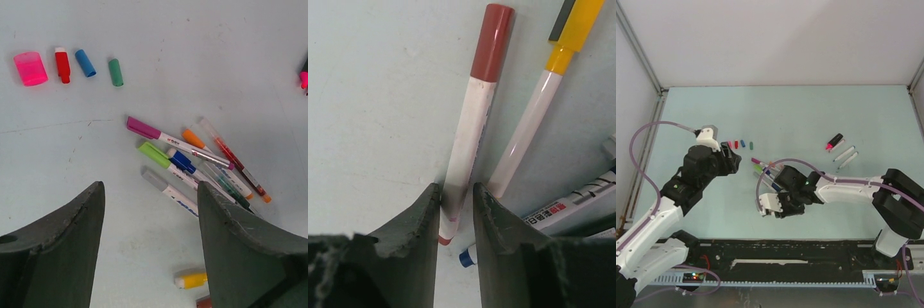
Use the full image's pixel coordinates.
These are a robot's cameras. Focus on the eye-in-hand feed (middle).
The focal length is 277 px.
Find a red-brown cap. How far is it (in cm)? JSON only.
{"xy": [493, 45], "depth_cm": 11.6}
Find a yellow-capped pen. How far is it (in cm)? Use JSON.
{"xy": [532, 122], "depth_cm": 13.5}
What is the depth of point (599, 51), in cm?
12.7
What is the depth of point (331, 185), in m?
0.147
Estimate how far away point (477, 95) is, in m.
0.125
